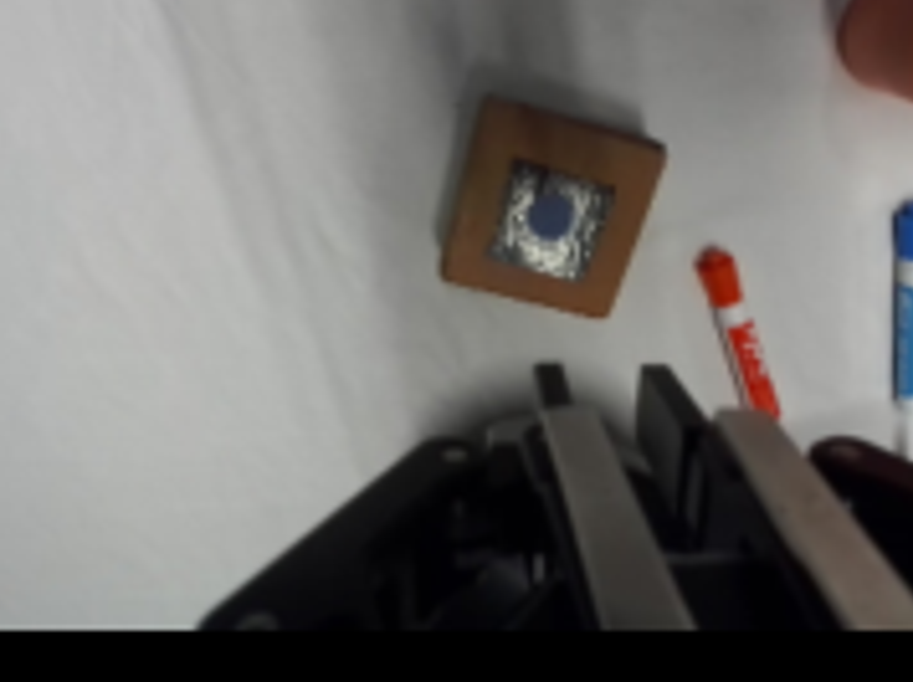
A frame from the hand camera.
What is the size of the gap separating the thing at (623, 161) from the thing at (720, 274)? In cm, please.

5.0

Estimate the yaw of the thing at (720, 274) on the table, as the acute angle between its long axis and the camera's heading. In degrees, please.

30

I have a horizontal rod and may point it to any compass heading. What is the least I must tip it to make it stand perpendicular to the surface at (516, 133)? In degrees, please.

89

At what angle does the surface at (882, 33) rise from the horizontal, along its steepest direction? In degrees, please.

81

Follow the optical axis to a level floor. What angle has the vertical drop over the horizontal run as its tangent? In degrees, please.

67

